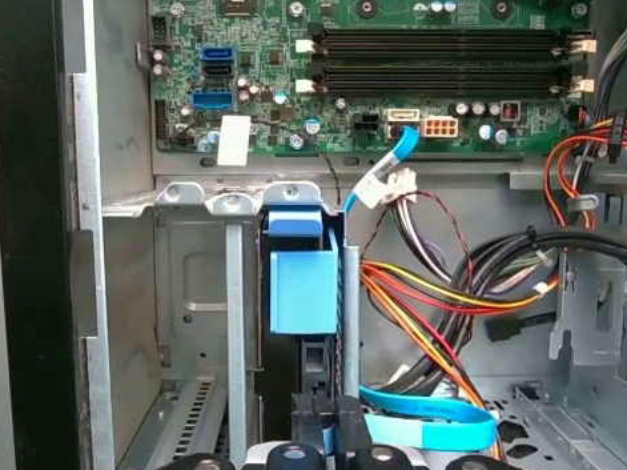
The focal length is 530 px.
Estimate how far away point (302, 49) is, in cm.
27.3
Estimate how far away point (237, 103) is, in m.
0.292
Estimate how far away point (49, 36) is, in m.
0.139
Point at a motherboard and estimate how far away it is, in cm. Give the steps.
Position in the image: (340, 17)
Endpoints: (151, 23), (587, 23)
Size in pixels = 587 - 151 = 436 px
Actual size ≈ 24.1 cm
Depth = focal length * actual size / size in pixels = 530 * 24.1 / 436 = 29.3 cm
